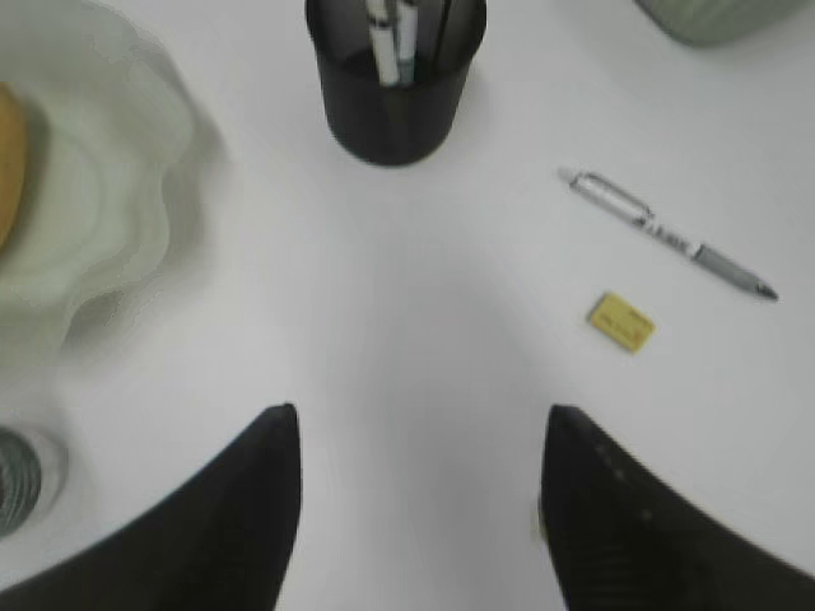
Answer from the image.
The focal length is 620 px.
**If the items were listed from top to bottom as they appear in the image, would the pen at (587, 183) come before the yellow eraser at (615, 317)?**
yes

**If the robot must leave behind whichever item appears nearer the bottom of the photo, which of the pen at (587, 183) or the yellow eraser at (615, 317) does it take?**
the pen

